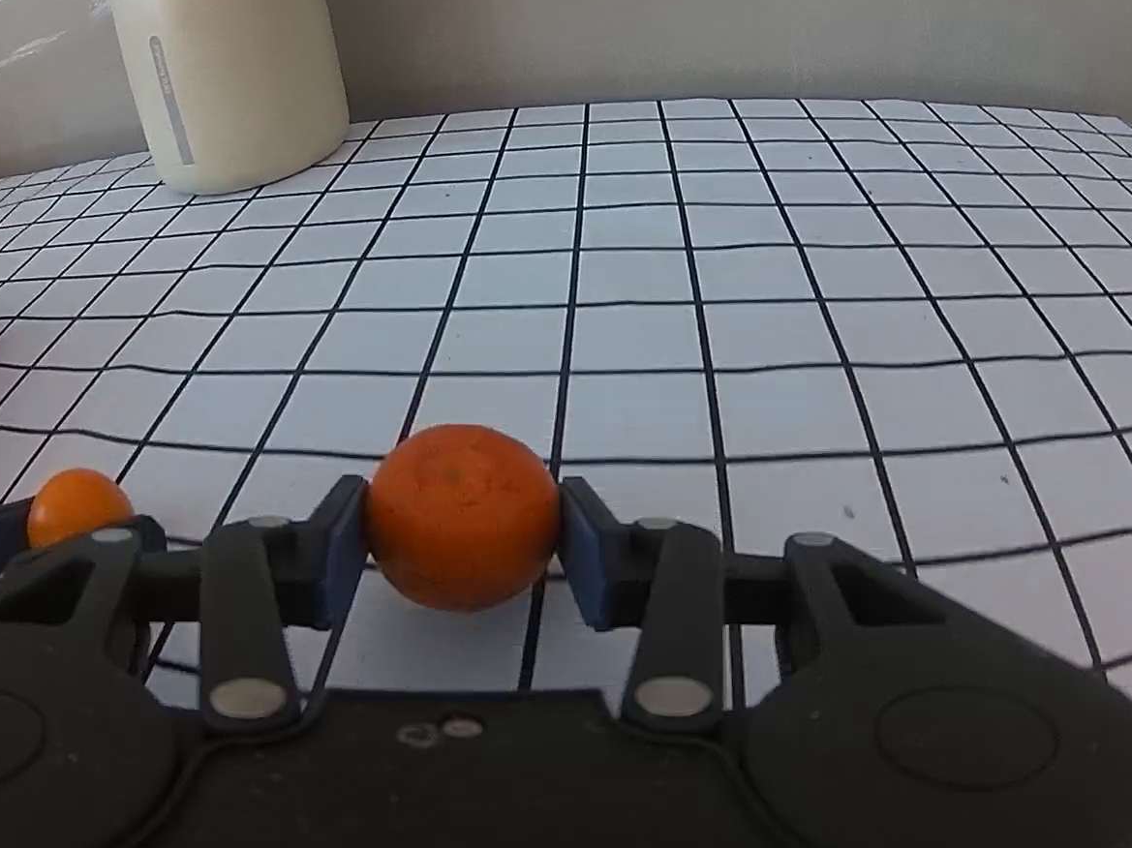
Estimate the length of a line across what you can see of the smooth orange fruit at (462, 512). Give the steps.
Physical span: about 3.5 cm
Opposite edges: (462, 425), (462, 611)
Apparent span = 611 - 425 = 186 px
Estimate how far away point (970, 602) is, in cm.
13.3
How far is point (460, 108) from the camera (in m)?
0.500
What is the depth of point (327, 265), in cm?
32.0
